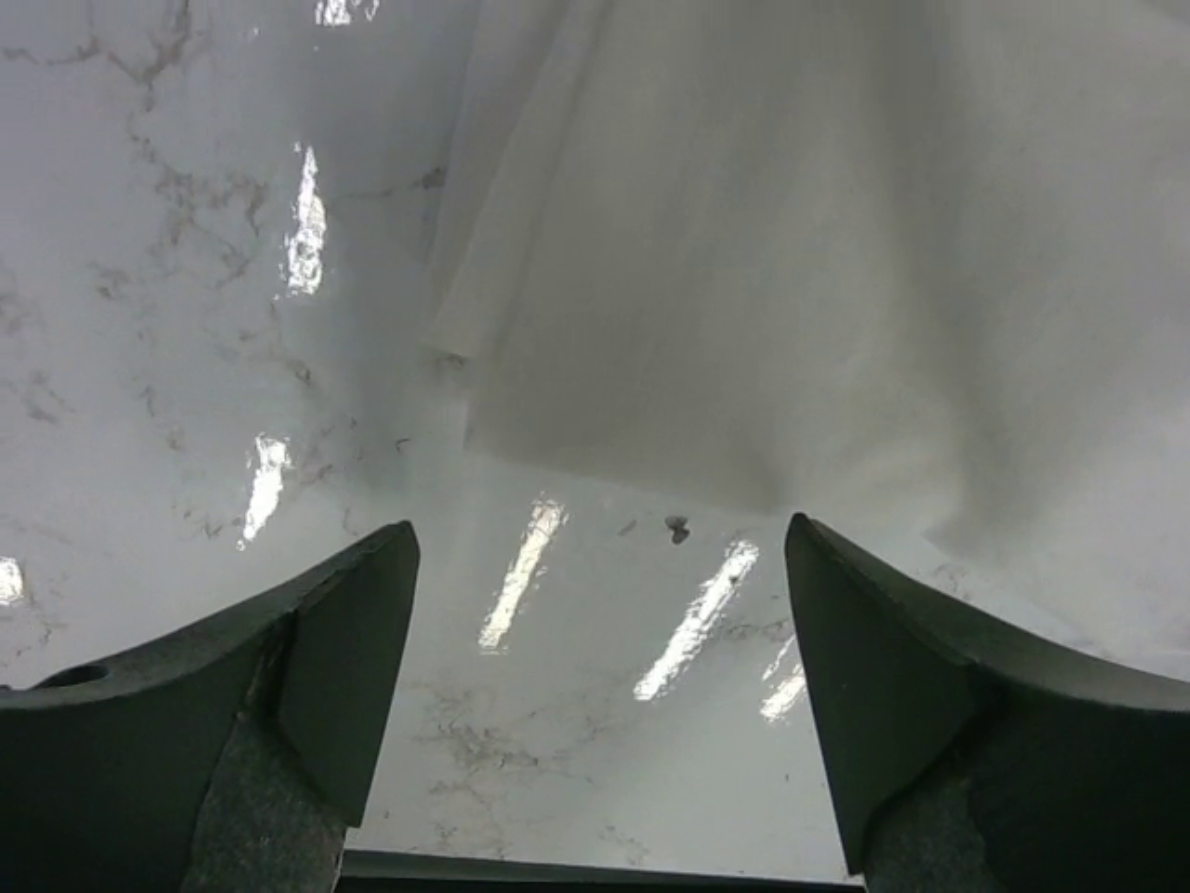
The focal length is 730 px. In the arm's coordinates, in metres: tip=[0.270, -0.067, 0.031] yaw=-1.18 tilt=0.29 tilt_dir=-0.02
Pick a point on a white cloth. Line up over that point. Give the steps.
White cloth: pixel (837, 259)
Going straight down, the gripper lands at: (587, 484)
Offset right in the picture ≈ 0.048 m
Offset up in the picture ≈ 0.052 m
Picture right, in the arm's axes = (cos(yaw), sin(yaw)) = (cos(-1.18), sin(-1.18)) = (0.381, -0.925)
Picture up, in the arm's axes = (-sin(yaw), cos(yaw)) = (0.925, 0.381)
Move = offset right × picture right + offset up × picture up = 0.048 × (0.381, -0.925) + 0.052 × (0.925, 0.381) = (0.066, -0.025) m
Target = tip + move = (0.270, -0.067) + (0.066, -0.025) = (0.336, -0.092) m
Length of the move = √(0.066² + (-0.025)²) = 0.071 m
Lined up already (within 0.02 m)? 0.071 ≥ 0.02, so no
